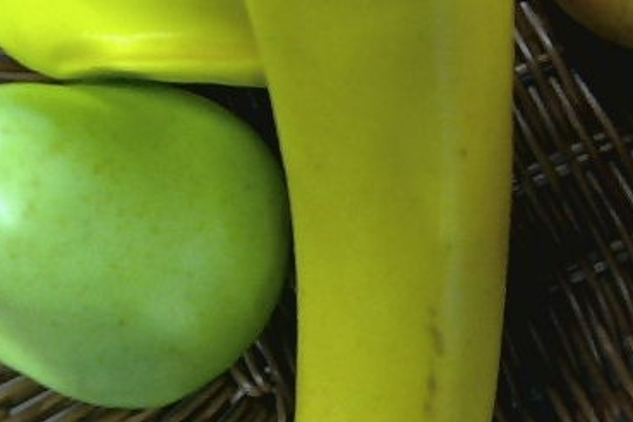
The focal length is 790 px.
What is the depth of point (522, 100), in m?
0.196
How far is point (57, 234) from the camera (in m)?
0.143
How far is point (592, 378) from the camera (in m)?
0.189
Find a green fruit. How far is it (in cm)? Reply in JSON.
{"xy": [108, 230], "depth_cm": 14.5}
